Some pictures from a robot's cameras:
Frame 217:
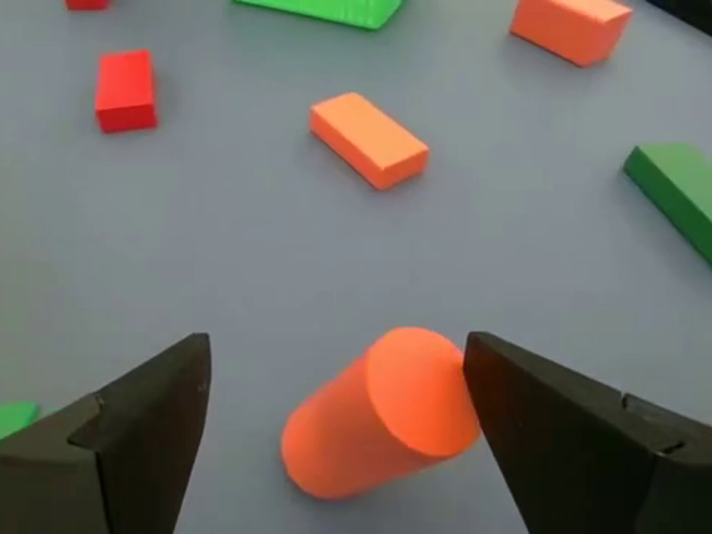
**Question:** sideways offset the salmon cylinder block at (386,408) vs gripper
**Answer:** right by 0.4 inches

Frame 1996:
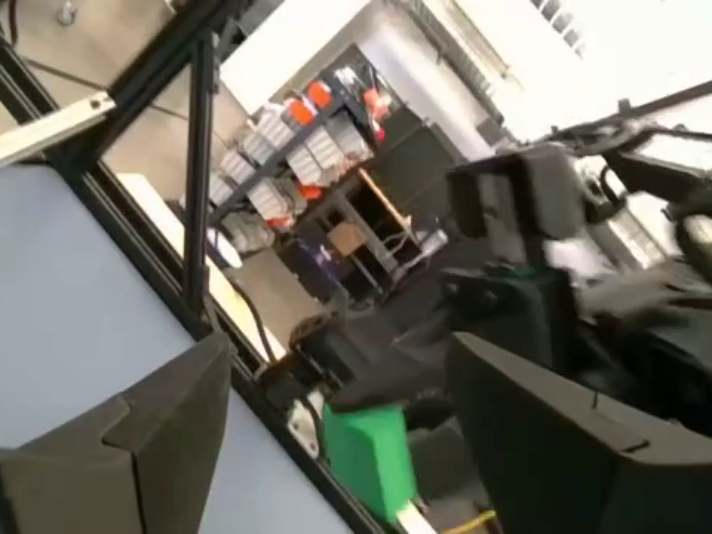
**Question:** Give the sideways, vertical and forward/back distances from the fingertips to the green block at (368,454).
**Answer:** right by 0.6 inches / down by 2.5 inches / forward by 1.5 inches

